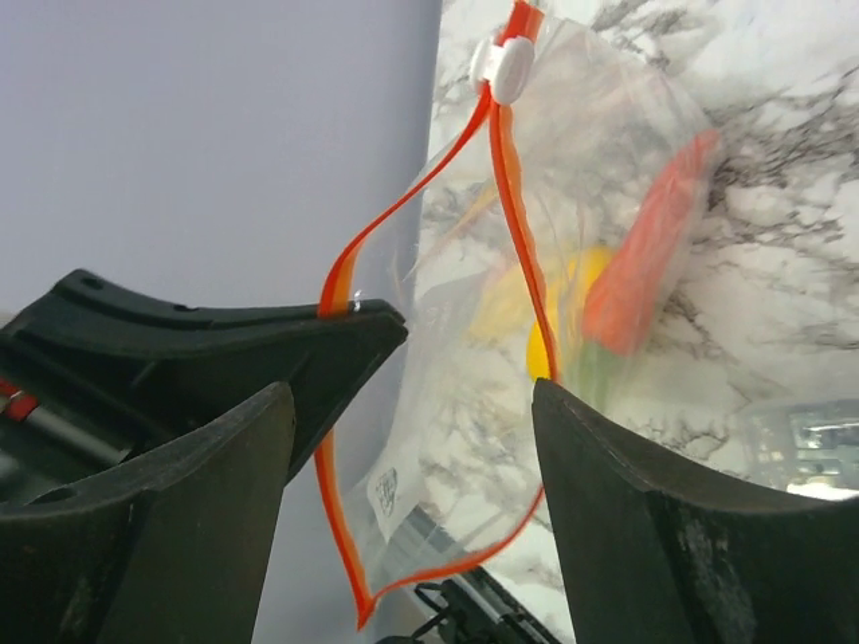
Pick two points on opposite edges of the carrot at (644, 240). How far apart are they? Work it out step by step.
Real span ≈ 13.5 cm
Endpoints: (605, 347), (676, 154)
Span in the image = √((676 − 605)² + (347 − 154)²) = 206 px
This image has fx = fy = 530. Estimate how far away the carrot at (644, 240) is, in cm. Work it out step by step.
Distance = focal length × real span / span in the image = 530 × 13.5 / 206 = 34.7 cm
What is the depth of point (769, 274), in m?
0.30
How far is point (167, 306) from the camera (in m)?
0.19
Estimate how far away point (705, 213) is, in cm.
33.3
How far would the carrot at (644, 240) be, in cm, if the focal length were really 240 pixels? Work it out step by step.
Distance = focal length × real span / span in the image = 240 × 13.5 / 206 = 15.7 cm
